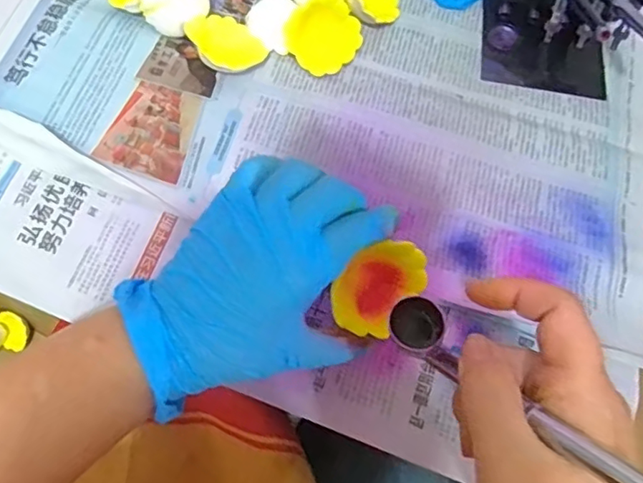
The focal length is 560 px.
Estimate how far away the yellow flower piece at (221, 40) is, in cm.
44.2
